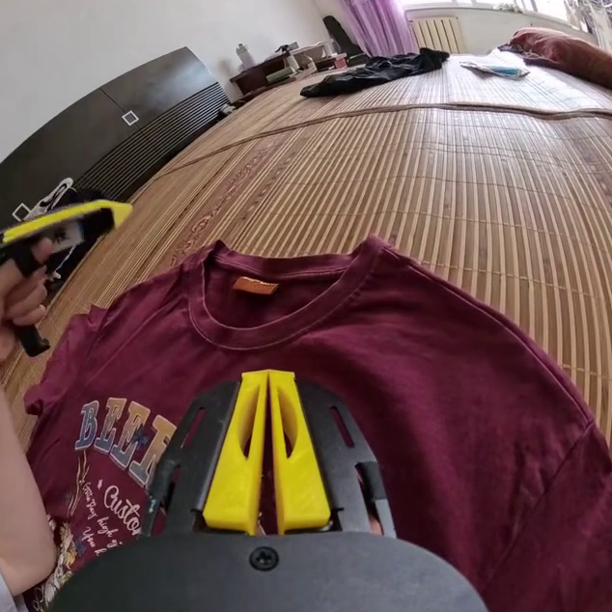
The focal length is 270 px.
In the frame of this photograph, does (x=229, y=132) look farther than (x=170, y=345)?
Yes

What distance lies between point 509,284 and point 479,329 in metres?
0.061

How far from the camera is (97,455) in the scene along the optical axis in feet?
0.777

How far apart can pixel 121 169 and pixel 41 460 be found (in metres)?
1.689

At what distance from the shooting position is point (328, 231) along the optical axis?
325 mm

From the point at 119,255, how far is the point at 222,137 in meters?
0.698

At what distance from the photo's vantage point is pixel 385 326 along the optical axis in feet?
0.712

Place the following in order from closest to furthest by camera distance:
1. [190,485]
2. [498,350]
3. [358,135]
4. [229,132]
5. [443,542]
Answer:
[190,485] < [443,542] < [498,350] < [358,135] < [229,132]

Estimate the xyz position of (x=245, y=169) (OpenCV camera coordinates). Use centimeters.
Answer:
(-12.9, -31.6, 57.5)

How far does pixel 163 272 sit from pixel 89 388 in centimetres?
23.2

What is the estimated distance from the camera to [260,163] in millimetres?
564

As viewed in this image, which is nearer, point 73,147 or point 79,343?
point 79,343

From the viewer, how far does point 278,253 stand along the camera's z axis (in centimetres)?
33.4

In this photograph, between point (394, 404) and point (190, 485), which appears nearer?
point (190, 485)

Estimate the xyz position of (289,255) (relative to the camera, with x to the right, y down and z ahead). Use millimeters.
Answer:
(-19, -61, 324)

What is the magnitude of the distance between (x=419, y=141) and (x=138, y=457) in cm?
59.2

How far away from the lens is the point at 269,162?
546 mm

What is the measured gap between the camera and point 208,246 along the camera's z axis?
0.387 meters

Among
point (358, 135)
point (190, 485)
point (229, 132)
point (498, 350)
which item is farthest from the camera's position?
point (229, 132)

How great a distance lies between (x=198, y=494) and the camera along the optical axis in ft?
0.174

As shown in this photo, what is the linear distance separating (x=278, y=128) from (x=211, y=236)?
1.640ft

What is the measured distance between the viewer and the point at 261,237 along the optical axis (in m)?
0.370

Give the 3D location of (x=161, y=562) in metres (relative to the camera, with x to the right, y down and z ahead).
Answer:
(-0.026, 0.049, 0.032)
